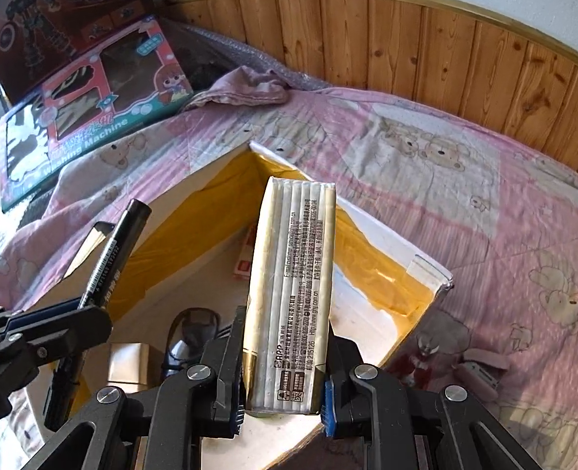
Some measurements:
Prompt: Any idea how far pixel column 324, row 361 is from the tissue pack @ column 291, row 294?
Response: It's about 2 centimeters.

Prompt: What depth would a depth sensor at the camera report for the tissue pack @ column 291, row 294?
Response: 8 centimeters or so.

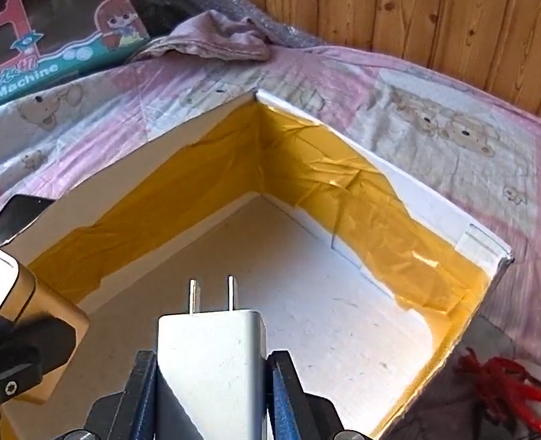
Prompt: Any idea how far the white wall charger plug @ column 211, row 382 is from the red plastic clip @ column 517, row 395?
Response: It's about 26 centimeters.

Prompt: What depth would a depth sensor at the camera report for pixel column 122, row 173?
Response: 27 centimeters or so.

